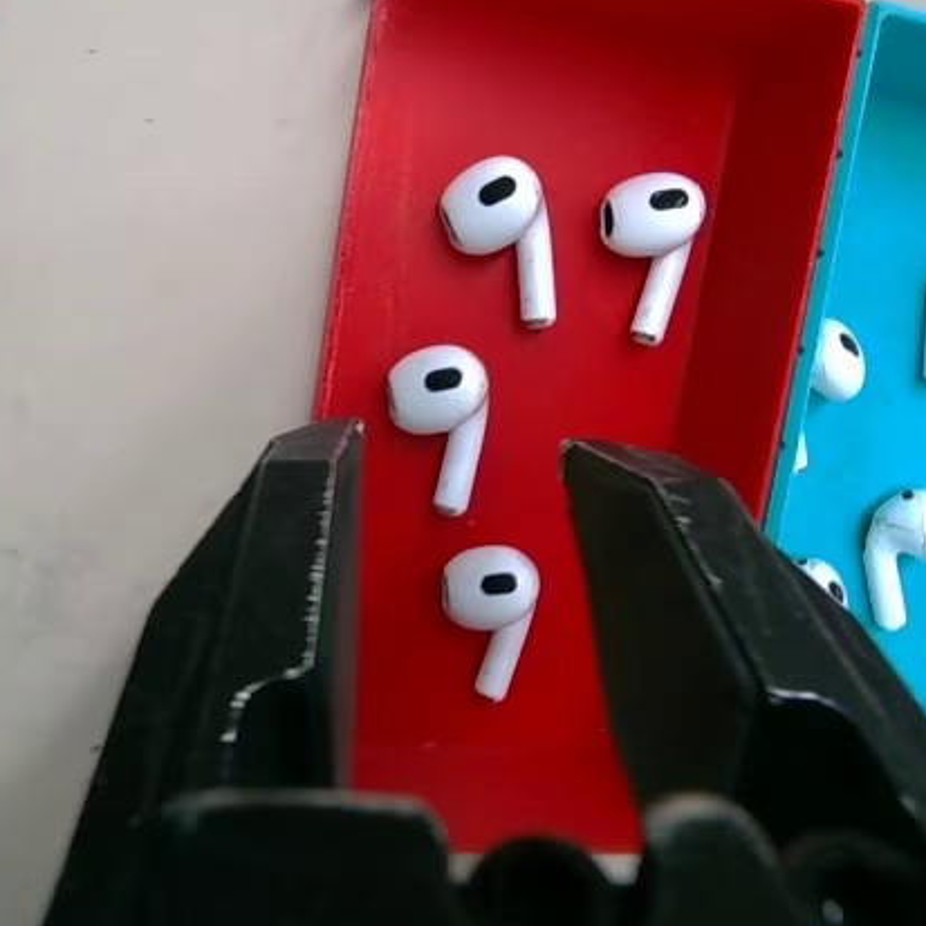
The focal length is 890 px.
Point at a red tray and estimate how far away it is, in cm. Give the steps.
Position in the image: (595, 52)
Edges: (325, 341), (778, 429)
Apparent size = √((778 − 325)² + (429 − 341)²) = 461 px
Actual size ≈ 7.7 cm
Depth = focal length × actual size / apparent size = 890 × 7.7 / 461 = 14.9 cm
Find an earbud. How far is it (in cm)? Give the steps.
Position in the image: (489, 584)
Edges: (445, 609), (528, 630)
Apparent size = √((528 − 445)² + (630 − 609)²) = 86 px
Actual size ≈ 1.6 cm
Depth = focal length × actual size / apparent size = 890 × 1.6 / 86 = 16.6 cm
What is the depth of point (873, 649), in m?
0.07
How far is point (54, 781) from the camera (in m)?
0.16
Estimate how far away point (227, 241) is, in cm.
15.4
